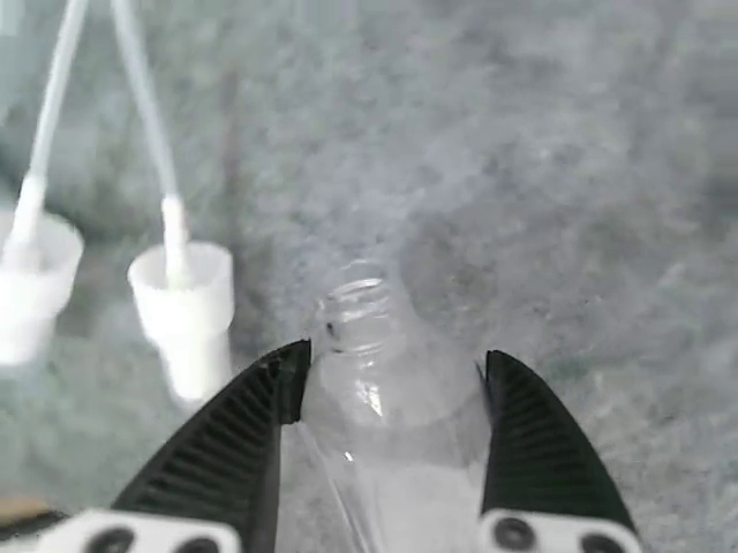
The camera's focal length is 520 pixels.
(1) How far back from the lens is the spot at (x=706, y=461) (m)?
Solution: The spot at (x=706, y=461) is at a depth of 0.162 metres.
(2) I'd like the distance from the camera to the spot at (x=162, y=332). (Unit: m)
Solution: The estimated depth of the spot at (x=162, y=332) from the camera is 0.127 metres.
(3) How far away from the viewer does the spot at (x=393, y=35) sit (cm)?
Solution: The spot at (x=393, y=35) appears at a camera distance of 11.4 centimetres.
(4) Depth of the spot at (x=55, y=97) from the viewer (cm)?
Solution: Relative to the camera, the spot at (x=55, y=97) sits at a depth of 12.5 centimetres.
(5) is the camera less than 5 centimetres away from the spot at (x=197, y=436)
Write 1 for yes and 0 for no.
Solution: 0
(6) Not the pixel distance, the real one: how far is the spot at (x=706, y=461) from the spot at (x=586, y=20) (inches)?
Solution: The estimated distance from the spot at (x=586, y=20) to the spot at (x=706, y=461) is 5.4 inches.
